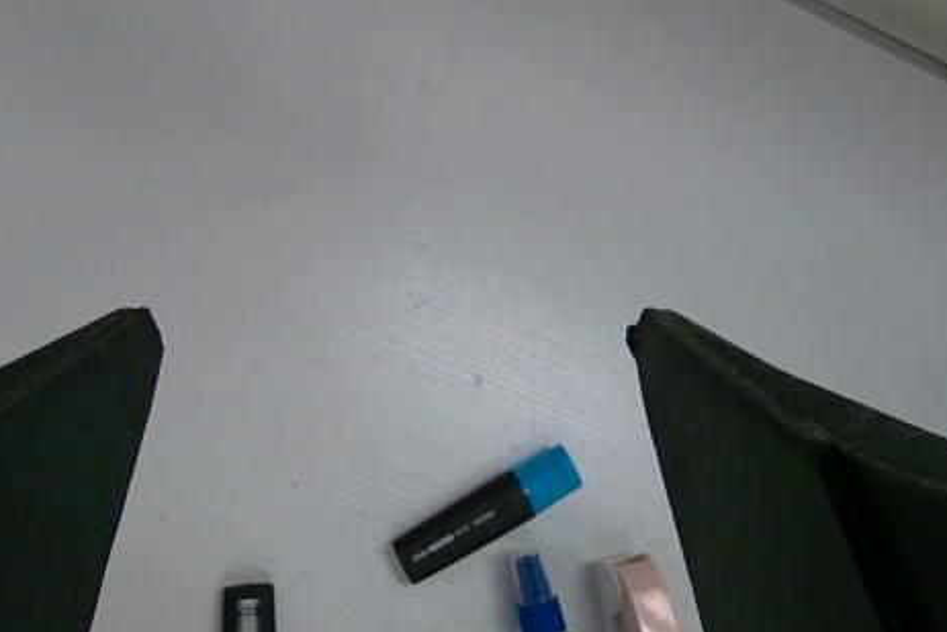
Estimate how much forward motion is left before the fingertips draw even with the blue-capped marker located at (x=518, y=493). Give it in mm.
77 mm
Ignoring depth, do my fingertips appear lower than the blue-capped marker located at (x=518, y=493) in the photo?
No
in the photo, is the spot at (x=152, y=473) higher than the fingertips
No
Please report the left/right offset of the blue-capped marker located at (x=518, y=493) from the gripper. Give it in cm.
Right 5.4 cm
